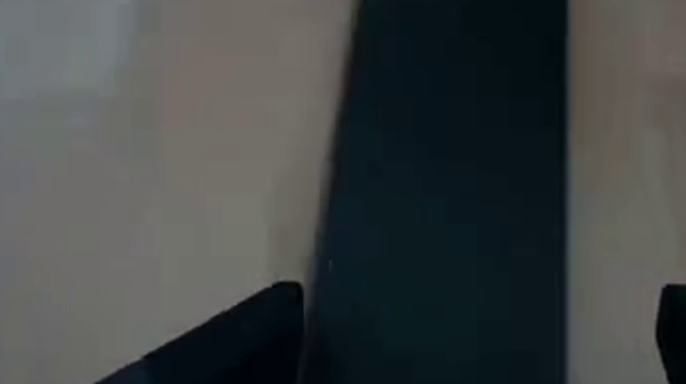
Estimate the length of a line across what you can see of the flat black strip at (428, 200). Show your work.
True span ≈ 5.2 cm
Edges: (331, 199), (565, 203)
Apparent span = √((565 − 331)² + (203 − 199)²) = 234 px
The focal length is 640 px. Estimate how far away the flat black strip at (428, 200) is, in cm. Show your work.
Distance = focal length × true span / apparent span = 640 × 5.2 / 234 = 14.2 cm
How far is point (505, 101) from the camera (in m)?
0.149
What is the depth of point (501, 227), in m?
0.138
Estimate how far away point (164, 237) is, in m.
0.146
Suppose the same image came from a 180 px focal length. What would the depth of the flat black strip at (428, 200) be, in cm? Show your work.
Distance = focal length × true span / apparent span = 180 × 5.2 / 234 = 4.0 cm
